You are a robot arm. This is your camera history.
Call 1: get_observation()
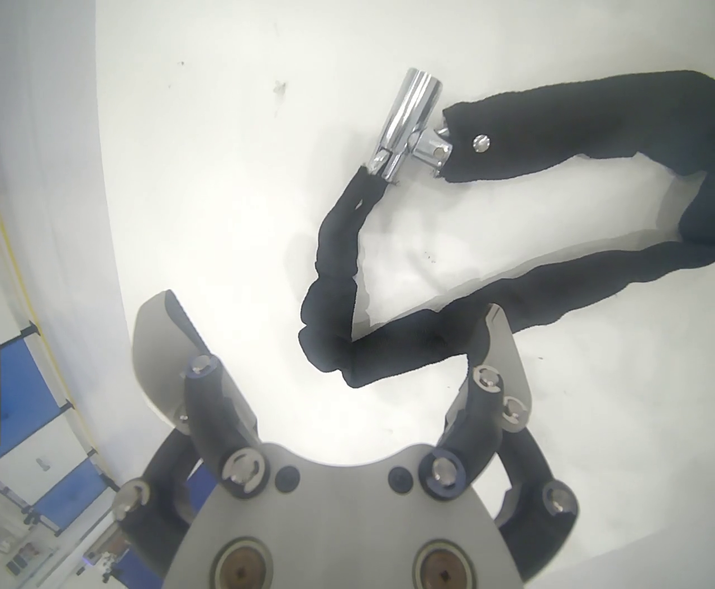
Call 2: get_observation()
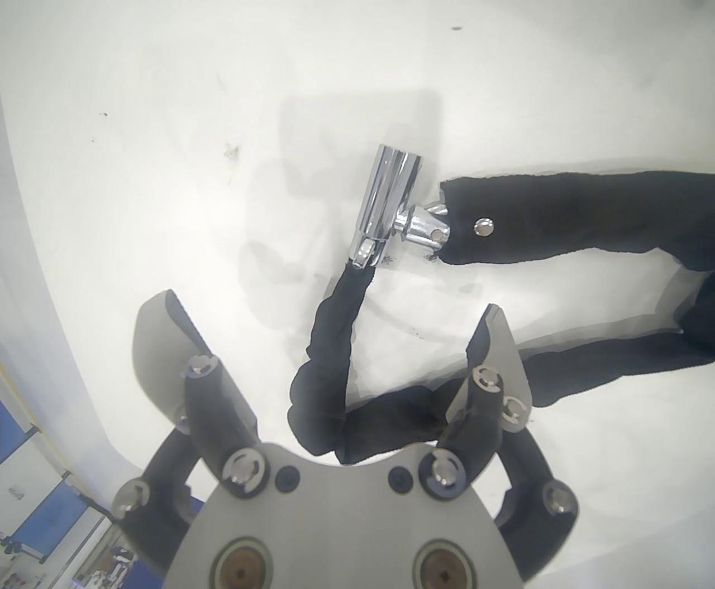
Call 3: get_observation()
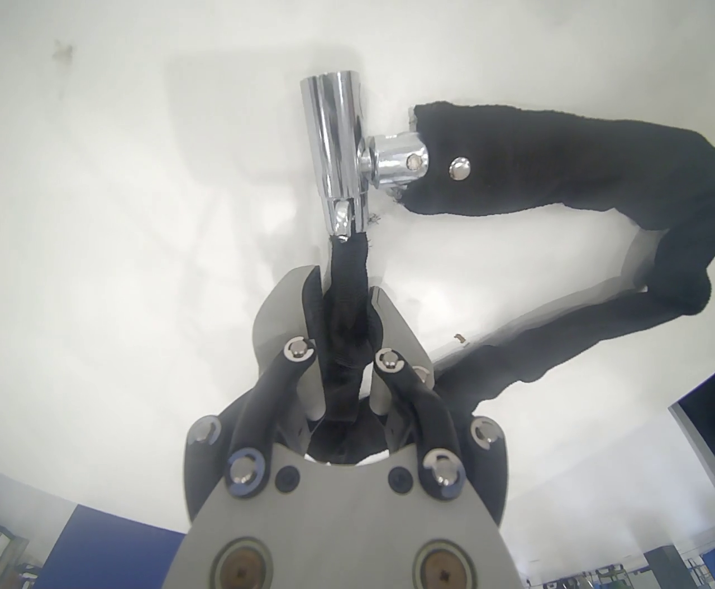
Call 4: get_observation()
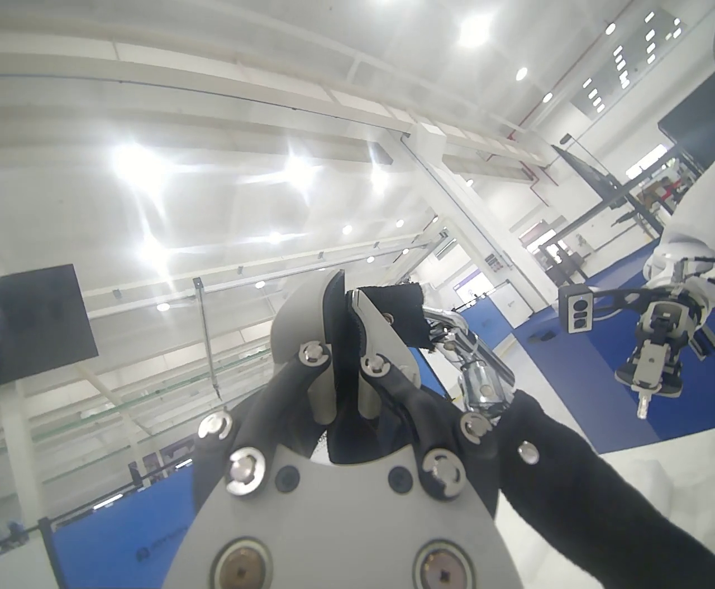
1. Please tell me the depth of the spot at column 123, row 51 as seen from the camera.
Maybe 2168 mm.
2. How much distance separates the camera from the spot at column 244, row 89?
I'd estimate 2757 mm.
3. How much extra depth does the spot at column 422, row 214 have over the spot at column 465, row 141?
1102 mm.
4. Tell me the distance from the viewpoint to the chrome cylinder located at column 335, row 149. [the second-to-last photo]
The camera is 91 mm from the chrome cylinder located at column 335, row 149.
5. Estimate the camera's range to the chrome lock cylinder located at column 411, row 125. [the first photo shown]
It's about 131 mm away.
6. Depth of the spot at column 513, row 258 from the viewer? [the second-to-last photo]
I'd estimate 122 mm.
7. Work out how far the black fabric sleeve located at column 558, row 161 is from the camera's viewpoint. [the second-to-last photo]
Its depth is about 91 mm.
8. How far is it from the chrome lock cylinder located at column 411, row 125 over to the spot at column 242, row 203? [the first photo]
I get 137 mm.
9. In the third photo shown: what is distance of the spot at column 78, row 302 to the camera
About 142 mm from the camera.
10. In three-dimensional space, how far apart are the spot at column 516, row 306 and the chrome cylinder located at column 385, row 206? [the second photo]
They're about 84 mm apart.
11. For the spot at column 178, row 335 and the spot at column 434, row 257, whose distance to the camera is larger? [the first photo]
That would be the spot at column 434, row 257.
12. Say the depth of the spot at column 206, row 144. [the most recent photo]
The depth is 3261 mm.
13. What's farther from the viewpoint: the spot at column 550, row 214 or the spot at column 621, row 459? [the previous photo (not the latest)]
The spot at column 621, row 459 is the farther one.
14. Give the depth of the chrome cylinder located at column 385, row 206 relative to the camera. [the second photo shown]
Its depth is about 111 mm.
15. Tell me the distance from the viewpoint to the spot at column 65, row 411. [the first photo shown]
3119 mm or so.
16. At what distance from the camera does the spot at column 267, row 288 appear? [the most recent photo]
Close to 5358 mm.
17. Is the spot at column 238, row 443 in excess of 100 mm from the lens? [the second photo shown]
No.
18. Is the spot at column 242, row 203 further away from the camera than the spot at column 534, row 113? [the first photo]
Yes.
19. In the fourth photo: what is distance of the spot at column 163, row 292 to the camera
About 4004 mm.
